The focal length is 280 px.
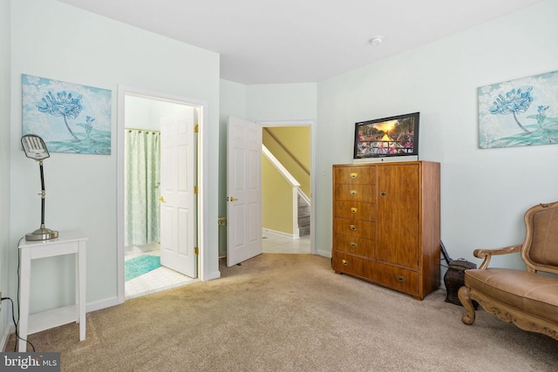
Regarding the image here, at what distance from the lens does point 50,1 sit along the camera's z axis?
2.32 meters

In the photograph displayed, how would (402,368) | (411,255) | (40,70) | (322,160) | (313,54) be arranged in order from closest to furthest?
(402,368) < (40,70) < (411,255) < (313,54) < (322,160)

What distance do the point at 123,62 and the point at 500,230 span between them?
3.89 meters

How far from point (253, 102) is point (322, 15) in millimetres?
2167

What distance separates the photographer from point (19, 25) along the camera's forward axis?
220 centimetres

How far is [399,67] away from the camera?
11.2 feet

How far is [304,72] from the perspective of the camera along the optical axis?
403cm

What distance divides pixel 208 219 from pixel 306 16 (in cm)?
236

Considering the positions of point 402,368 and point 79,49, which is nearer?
point 402,368

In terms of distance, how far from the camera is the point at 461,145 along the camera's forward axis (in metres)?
2.91

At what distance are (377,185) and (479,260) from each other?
1.21 meters

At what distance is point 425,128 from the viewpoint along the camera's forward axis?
10.5ft

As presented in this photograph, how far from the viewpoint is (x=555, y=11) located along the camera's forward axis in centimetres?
236

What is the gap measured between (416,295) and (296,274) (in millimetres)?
1339

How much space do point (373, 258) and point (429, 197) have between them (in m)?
0.86

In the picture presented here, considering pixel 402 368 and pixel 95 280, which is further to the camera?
pixel 95 280

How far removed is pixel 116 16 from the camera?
260 centimetres

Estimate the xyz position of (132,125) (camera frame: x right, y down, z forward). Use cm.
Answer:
(-241, -99, 467)

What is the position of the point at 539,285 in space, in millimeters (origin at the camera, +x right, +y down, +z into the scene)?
(1690, 645, 1849)

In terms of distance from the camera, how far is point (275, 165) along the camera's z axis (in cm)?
580

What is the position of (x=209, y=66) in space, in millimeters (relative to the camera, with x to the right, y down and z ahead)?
(-811, -1398, 3332)

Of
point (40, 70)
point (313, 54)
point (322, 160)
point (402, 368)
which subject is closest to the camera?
point (402, 368)
